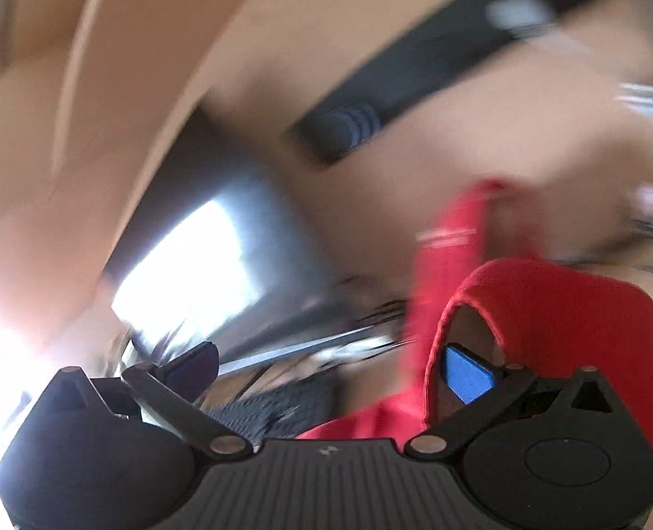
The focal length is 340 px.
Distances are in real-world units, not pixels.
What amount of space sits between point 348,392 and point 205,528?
0.526 meters

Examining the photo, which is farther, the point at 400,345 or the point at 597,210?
the point at 400,345

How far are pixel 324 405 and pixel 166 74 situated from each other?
57.7cm

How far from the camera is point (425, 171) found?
0.437m

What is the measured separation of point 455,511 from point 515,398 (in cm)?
4.1

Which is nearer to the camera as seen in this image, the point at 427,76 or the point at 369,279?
the point at 427,76

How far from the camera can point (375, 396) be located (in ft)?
1.558

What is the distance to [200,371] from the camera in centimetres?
11.0

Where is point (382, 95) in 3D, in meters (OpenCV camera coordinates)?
(0.069, -0.209, 0.386)

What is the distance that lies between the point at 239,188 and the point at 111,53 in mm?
272

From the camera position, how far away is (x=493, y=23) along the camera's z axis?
10.70 inches

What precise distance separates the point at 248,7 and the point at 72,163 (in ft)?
1.239

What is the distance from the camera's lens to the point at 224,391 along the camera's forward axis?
32.81 inches

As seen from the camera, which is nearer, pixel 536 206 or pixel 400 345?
pixel 536 206

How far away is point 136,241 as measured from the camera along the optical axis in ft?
2.270

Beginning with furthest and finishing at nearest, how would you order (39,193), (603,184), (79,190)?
1. (79,190)
2. (39,193)
3. (603,184)

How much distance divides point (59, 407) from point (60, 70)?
42.4 cm

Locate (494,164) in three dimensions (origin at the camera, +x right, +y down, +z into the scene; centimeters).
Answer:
(21.0, -12.6, 38.5)

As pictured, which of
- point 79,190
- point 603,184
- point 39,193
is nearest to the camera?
point 603,184

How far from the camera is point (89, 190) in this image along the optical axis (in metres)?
0.546

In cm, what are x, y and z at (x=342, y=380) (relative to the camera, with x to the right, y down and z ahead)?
(2.7, 19.7, 56.7)

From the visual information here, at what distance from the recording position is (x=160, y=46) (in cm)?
37.3

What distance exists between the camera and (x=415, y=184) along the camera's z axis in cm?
45.5
